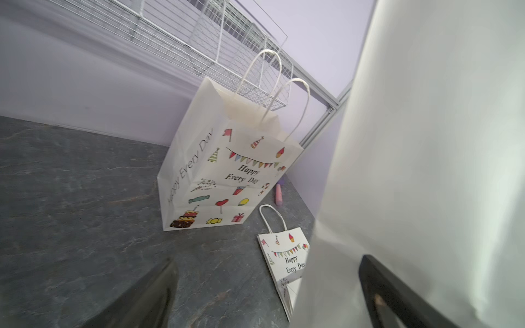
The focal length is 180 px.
What is the Euclidean distance from the gripper fingertips to the bag near (230, 155)?

24.8 cm

